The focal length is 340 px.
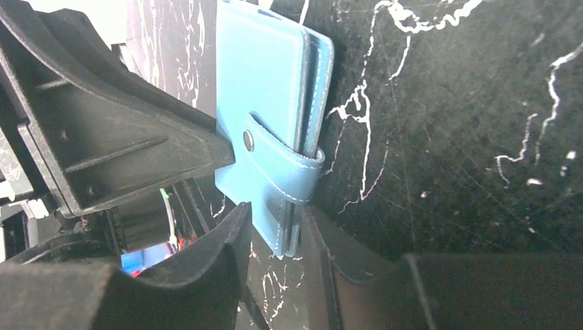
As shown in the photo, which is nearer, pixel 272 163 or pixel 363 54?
pixel 363 54

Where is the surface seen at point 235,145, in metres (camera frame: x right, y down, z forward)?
(-0.029, -0.010, 0.174)

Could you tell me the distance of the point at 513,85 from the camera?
76 mm

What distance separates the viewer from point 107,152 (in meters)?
0.163

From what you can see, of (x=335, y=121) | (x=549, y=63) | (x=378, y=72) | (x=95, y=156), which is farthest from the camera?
(x=95, y=156)

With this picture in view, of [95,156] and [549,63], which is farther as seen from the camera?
[95,156]

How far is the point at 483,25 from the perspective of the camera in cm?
7.8

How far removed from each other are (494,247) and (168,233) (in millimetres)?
329

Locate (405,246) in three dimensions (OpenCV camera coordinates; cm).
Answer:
(3.7, 2.7, 11.1)

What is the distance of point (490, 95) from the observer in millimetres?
80

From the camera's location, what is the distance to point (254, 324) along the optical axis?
0.259 meters

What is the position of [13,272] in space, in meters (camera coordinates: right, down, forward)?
(-0.029, 0.011, 0.033)

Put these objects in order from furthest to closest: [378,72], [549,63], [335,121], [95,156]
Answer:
[95,156] > [335,121] > [378,72] > [549,63]

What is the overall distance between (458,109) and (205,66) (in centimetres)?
18.0

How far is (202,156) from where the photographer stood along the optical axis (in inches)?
6.85

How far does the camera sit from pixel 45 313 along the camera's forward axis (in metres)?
0.031

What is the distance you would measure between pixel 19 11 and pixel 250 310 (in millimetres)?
235

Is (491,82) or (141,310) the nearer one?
(141,310)

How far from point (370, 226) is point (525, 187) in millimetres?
54

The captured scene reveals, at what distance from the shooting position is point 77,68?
0.149m

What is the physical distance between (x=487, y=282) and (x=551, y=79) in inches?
2.21

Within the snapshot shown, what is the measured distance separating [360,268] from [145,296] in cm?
5.4

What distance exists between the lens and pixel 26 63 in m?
0.142
